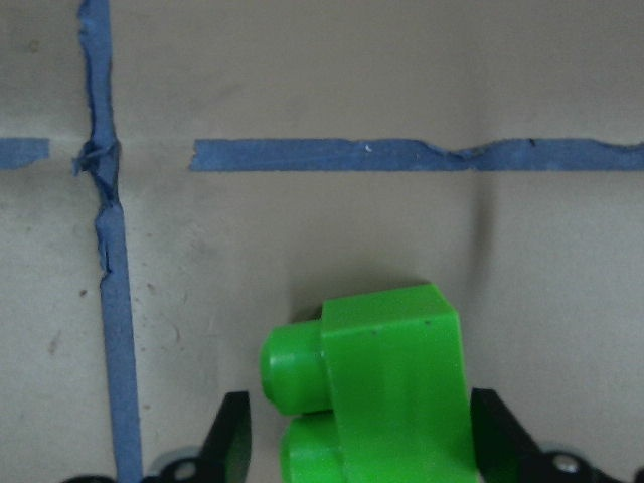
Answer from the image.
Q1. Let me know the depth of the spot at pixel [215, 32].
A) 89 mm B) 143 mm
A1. B)

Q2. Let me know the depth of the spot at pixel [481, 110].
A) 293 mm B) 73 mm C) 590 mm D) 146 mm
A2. D)

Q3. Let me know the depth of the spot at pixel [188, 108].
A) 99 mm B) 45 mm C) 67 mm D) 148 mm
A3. D)

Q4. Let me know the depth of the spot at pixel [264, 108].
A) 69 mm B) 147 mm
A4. B)

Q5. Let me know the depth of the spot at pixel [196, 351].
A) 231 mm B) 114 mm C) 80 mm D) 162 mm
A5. D)

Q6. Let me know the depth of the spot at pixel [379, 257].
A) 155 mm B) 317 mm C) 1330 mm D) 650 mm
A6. A)

